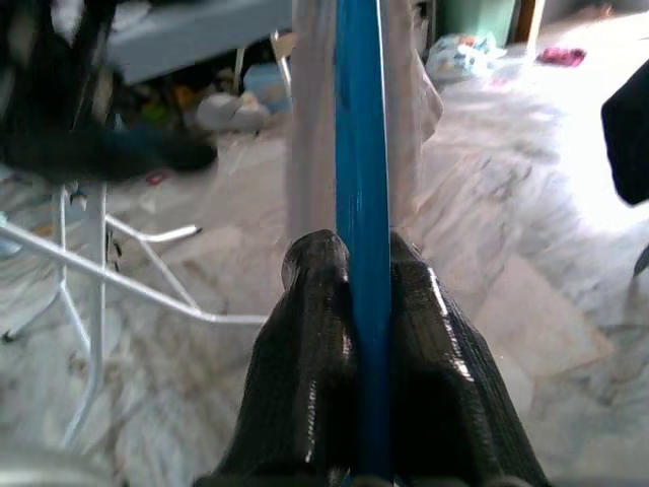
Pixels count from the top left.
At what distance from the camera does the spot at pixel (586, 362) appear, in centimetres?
87.9
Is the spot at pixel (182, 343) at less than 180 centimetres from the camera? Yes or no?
yes
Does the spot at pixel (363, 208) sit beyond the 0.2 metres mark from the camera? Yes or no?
no
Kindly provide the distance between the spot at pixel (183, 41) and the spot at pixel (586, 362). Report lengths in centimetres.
97.1
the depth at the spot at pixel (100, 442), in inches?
34.5
